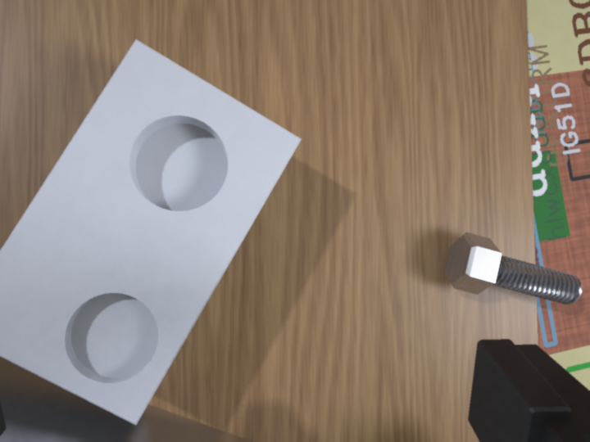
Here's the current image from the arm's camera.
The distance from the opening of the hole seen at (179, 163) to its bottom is 0.4 inches.
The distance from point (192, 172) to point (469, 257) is 3.9 inches.
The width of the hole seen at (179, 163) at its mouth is 1.1 inches.
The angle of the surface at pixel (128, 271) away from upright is 90°.
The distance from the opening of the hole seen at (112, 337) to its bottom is 0.2 inches.
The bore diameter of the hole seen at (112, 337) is 1.0 inches.
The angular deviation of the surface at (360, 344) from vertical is 90°.
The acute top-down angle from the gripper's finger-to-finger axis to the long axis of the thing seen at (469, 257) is 15°.
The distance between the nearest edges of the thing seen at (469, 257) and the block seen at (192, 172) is 2.8 inches.
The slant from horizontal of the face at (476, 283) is 60°.
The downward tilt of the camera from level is 81°.
